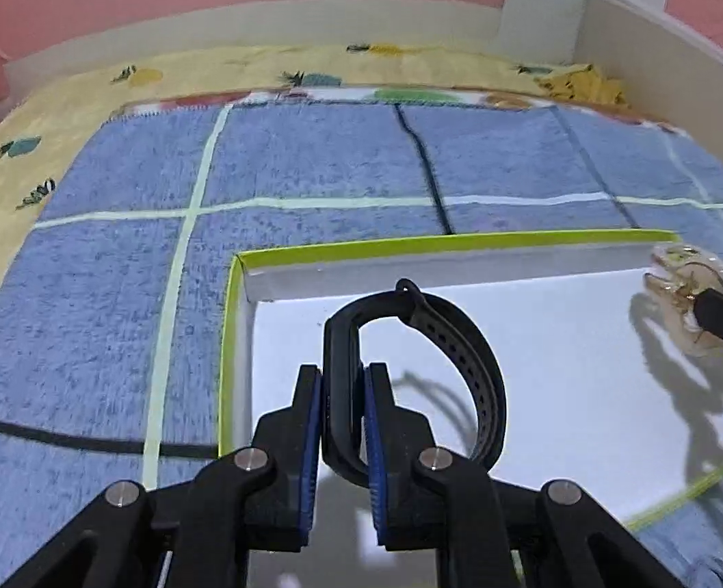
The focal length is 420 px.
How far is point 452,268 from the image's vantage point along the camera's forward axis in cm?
21.9

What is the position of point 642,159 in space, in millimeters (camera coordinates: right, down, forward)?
(293, -133, 348)

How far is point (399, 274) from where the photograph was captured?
0.699 feet

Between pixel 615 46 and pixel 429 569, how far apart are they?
141.5cm

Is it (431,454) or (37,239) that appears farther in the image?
(37,239)

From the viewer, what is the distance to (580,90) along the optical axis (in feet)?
3.30

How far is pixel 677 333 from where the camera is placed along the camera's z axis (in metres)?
0.18

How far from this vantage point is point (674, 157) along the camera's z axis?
0.36 metres

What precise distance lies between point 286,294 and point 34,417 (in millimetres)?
146

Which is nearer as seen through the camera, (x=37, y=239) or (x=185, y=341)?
(x=185, y=341)

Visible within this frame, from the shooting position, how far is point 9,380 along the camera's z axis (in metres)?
0.16

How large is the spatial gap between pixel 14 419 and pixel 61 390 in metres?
0.03

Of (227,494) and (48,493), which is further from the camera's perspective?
(48,493)

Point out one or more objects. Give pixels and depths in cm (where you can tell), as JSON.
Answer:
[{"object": "shallow white box", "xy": [552, 339], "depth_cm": 20.6}, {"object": "yellow pineapple sheet", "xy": [59, 119], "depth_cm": 86.6}, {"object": "blanket", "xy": [107, 311], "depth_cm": 19.8}, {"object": "black perforated band", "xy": [456, 359]}]

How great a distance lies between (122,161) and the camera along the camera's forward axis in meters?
0.29

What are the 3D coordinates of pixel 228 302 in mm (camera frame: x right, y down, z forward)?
(-56, 4, 172)

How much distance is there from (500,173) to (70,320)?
12.01 inches

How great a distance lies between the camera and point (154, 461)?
0.15m
